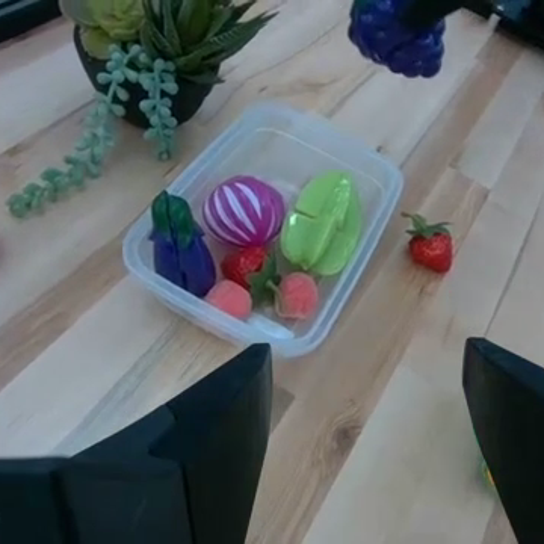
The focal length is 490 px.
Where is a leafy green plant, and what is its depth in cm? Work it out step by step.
Pixel: (197, 32)
Endpoints: (141, 41), (248, 41)
Apparent size = 248 - 141 = 107 px
Physical size ≈ 7.0 cm
Depth = focal length · physical size / apparent size = 490 · 7.0 / 107 = 32.1 cm
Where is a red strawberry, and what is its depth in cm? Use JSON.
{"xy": [244, 263], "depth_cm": 29.7}
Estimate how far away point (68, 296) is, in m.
0.29
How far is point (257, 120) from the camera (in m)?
0.34
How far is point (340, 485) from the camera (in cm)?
27.0
